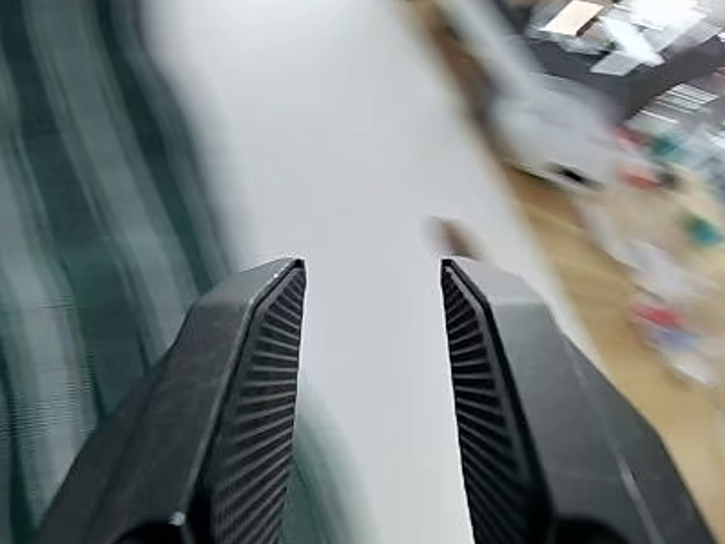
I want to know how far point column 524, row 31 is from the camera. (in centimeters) 54.0 cm
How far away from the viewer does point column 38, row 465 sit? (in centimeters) 14.8 cm
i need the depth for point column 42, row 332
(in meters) 0.167 m
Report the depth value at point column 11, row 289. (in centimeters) 16.8 cm
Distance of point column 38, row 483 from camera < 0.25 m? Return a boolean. true
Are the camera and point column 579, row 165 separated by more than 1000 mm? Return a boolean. false
